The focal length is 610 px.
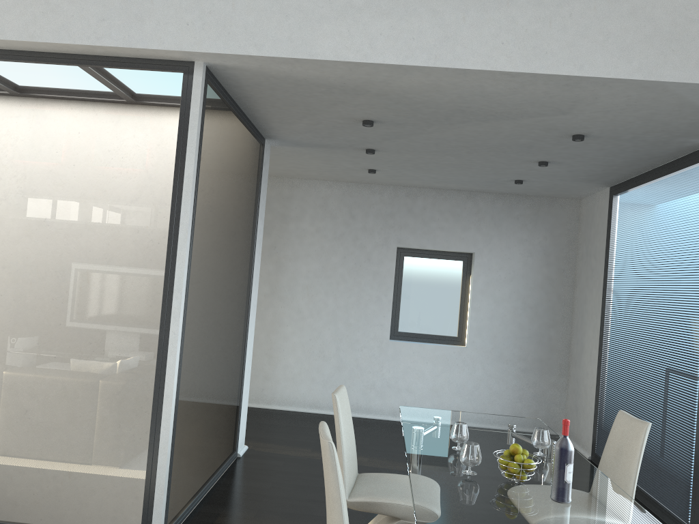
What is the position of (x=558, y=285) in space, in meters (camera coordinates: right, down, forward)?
(2.39, 0.27, 6.91)

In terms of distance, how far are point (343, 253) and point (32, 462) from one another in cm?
425

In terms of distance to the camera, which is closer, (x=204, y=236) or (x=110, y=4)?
(x=110, y=4)

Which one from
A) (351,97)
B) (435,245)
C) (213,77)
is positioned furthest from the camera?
(435,245)

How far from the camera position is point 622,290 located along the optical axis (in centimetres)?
554

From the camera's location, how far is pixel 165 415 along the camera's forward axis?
3.32 meters

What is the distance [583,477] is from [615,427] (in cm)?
65

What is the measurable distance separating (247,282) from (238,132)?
127cm

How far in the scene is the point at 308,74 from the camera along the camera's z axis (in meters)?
3.44

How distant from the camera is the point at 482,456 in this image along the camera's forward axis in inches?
118

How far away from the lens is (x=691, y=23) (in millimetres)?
3094

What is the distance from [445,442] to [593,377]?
3439 millimetres

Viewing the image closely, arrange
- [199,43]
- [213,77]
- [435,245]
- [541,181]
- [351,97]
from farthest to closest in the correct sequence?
[435,245]
[541,181]
[351,97]
[213,77]
[199,43]

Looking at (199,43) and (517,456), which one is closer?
(517,456)

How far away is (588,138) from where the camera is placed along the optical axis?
14.1ft

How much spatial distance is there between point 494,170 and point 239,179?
252 cm

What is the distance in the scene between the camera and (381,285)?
702cm

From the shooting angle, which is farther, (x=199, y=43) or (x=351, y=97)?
(x=351, y=97)

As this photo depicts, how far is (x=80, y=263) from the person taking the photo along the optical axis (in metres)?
3.38

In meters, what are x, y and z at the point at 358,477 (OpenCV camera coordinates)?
(0.05, 1.20, 3.37)

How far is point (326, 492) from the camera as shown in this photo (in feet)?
7.58

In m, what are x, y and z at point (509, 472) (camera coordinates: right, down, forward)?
(0.70, 0.92, 2.63)

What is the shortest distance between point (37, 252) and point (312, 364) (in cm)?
407
